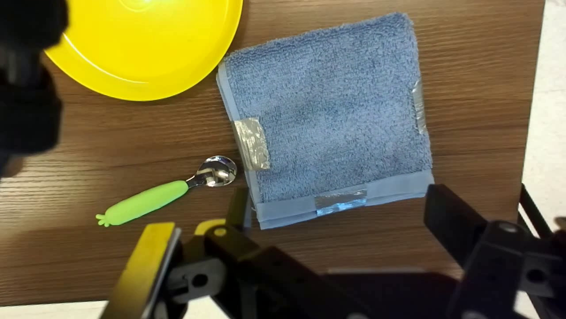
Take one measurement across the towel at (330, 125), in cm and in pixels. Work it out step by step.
Actual size: about 17.8 cm
Edges: (310, 31), (348, 208)
Size in pixels = sqrt((348 - 310)^2 + (208 - 31)^2) = 181 px
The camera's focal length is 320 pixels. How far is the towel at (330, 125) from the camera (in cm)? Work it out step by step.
Depth = focal length * actual size / size in pixels = 320 * 17.8 / 181 = 31.5 cm
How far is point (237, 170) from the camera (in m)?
0.337
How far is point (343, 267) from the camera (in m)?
0.375
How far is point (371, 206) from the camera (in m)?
0.351
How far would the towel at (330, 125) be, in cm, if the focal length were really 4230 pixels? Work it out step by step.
Depth = focal length * actual size / size in pixels = 4230 * 17.8 / 181 = 416.0 cm
